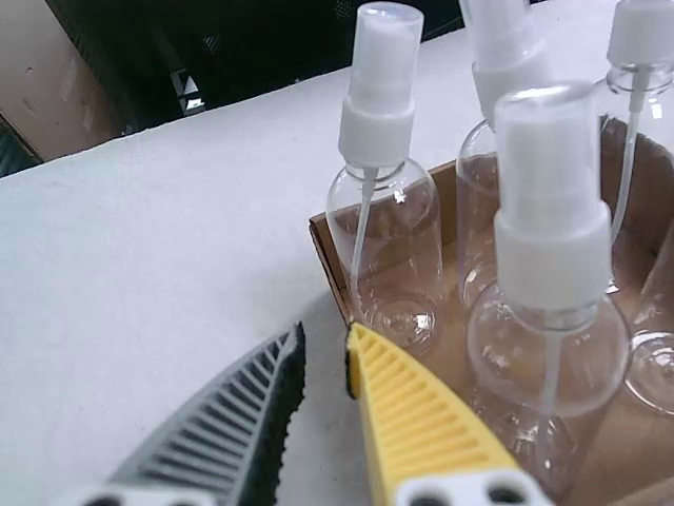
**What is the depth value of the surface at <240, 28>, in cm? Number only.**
48.3

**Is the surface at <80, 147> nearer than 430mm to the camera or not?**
no

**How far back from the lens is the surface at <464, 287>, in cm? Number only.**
23.1

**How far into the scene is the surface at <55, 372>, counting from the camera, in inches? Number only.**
10.2

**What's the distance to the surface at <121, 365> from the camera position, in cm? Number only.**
25.3

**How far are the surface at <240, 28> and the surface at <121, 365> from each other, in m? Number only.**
0.368

